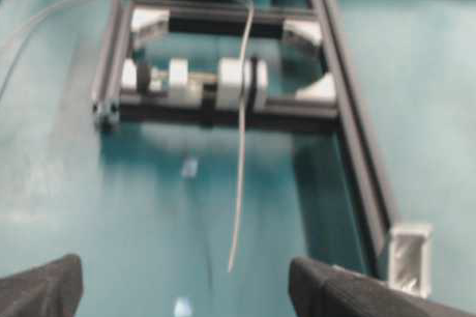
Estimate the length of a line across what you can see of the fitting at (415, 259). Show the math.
Actual size ≈ 2.1 cm
Endpoints: (388, 259), (431, 260)
Size in the image = √((431 - 388)² + (260 - 259)²) = 43 px
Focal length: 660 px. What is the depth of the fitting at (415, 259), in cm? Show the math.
Distance from the camera = focal length × actual size / size in the image = 660 × 2.1 / 43 = 32.2 cm
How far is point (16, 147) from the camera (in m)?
0.45
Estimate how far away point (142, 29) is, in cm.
53.8
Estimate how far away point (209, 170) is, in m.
0.45
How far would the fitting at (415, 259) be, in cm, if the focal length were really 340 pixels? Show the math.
Distance from the camera = focal length × actual size / size in the image = 340 × 2.1 / 43 = 16.6 cm
